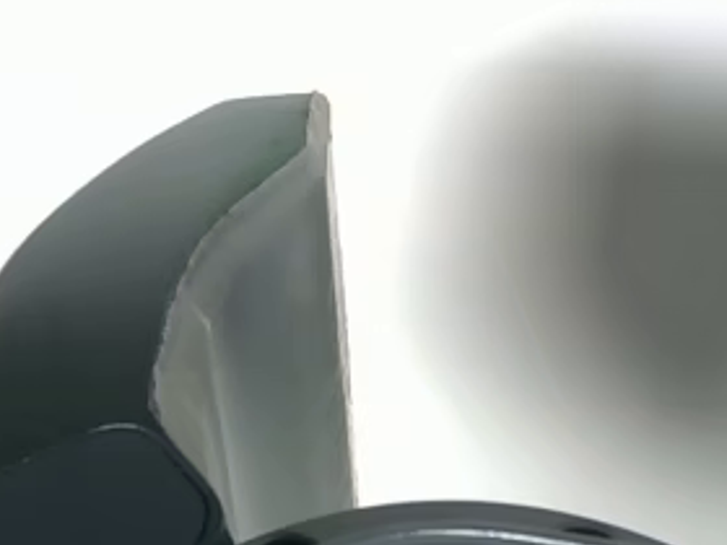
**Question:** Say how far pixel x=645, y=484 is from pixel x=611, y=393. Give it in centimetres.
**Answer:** 3.0 centimetres.

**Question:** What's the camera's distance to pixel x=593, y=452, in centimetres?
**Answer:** 29.6 centimetres.

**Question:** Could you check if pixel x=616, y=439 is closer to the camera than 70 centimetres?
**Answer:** Yep.

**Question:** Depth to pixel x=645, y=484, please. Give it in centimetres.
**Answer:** 29.5 centimetres.

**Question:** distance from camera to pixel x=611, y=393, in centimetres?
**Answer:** 28.7 centimetres.

